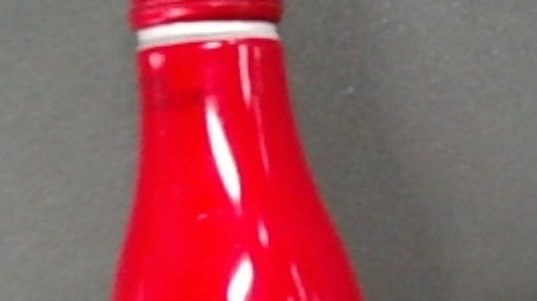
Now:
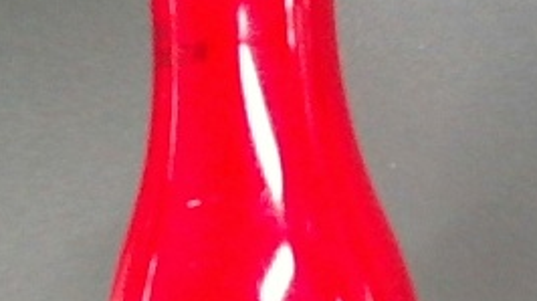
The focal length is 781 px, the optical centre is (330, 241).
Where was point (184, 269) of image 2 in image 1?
moved
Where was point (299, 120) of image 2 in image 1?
moved
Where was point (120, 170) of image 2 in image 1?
out of view
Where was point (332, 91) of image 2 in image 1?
moved
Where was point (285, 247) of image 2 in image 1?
moved
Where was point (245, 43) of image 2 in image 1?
moved
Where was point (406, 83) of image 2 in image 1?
out of view
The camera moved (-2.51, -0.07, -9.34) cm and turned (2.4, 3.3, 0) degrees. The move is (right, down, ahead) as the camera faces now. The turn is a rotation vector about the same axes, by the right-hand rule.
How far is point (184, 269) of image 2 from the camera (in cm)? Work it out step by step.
Same point in image 1: it moved, so can't triangulate
Depth ≈ 10.1 cm
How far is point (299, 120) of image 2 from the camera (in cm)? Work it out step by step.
Same point in image 1: it moved, so can't triangulate
Depth ≈ 10.3 cm
